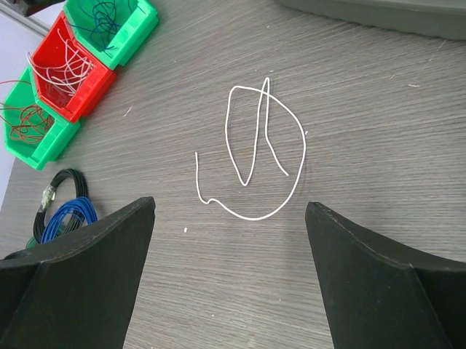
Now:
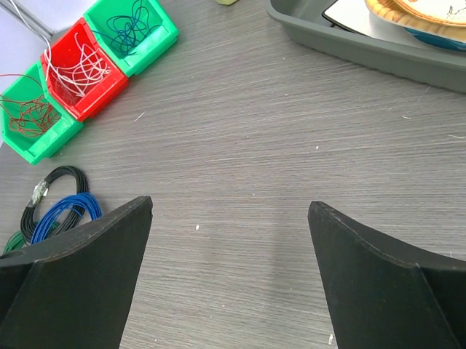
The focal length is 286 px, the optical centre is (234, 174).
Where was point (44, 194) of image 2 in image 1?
[52, 198]
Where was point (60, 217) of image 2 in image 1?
[64, 221]
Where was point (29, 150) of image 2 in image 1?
[32, 156]
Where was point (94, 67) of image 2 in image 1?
[85, 62]
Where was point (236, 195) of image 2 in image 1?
[221, 194]
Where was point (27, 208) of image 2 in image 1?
[38, 213]
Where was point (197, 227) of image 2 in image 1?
[185, 229]
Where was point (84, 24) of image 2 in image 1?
[64, 18]
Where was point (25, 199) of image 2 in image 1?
[38, 204]
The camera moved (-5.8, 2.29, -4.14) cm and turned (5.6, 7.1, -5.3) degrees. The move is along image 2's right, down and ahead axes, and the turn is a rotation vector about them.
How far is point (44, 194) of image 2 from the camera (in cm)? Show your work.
Same point in image 1: (52, 198)
Lens distortion: small
Without the rotation = (52, 198) rotated by (-5.6, -7.1, 5.3) degrees = (-8, 210)
Shift in x = -8 - 44 = -52 px
Pixels from centre = -8 - 234 = -242 px
Depth = (focal length * move right - pixels from centre * move ahead) / shift = (286 * (-5.8) - (-242) * (-4.14)) / (-52) = (-1658.8 - 1001.88) / (-52) = -2660.68 / (-52) = 51.2 cm
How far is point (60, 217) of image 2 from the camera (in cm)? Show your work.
Same point in image 1: (64, 221)
Lens distortion: small
Without the rotation = (64, 221) rotated by (-5.6, -7.1, 5.3) degrees = (2, 236)
Shift in x = 2 - 60 = -58 px
Pixels from centre = 2 - 234 = -232 px
Depth = (focal length * move right - pixels from centre * move ahead) / shift = (286 * (-5.8) - (-232) * (-4.14)) / (-58) = (-1658.8 - 960.48) / (-58) = -2619.28 / (-58) = 45.2 cm
